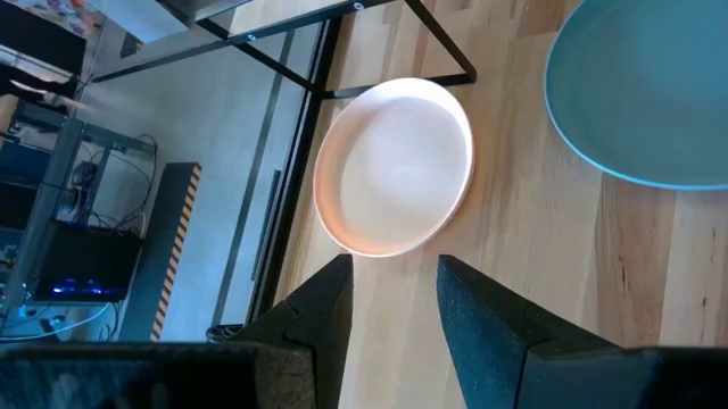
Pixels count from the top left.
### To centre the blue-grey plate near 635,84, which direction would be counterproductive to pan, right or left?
Left

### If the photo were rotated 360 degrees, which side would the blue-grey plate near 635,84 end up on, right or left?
Right

